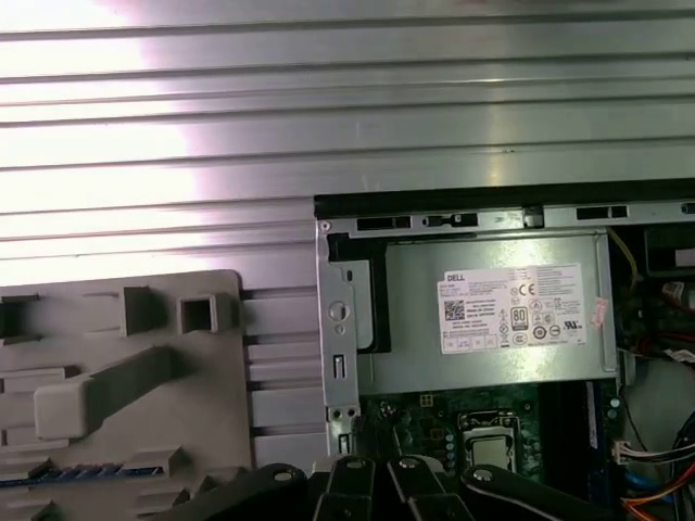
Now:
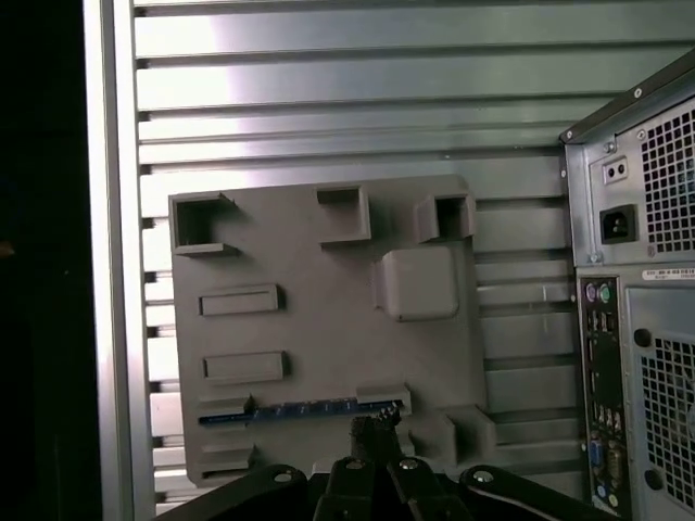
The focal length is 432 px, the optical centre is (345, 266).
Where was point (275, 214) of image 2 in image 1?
[72, 304]
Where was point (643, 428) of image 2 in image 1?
hidden
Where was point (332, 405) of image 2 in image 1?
[108, 469]
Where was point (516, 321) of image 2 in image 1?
[284, 395]
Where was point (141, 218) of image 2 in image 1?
out of view
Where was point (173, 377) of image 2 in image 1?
out of view
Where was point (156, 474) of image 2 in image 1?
out of view
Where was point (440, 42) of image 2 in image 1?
[222, 151]
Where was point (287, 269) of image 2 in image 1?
[81, 351]
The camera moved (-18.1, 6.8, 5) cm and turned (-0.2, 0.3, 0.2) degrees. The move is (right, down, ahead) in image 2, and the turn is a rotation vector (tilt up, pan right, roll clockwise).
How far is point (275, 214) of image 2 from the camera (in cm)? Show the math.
Match in image 1: (72, 304)
Lens distortion: small
With the camera's turn undone = (72, 304) rotated by (0.2, -0.3, -0.2) degrees = (69, 304)
Shift in x = 69 − 275 = -206 px
Pixels from centre = 69 − 345 = -276 px
Depth = (focal length × move right − pixels from centre × move ahead) ÷ shift = (432 × (-18.1) − (-276) × 5) ÷ (-206) = (-7819.2 − (-1380)) ÷ (-206) = -6439.2 ÷ (-206) = 31.3 cm
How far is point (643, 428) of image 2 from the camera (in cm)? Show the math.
Match in image 1: hidden, so can't triangulate
Depth ≈ 24.9 cm
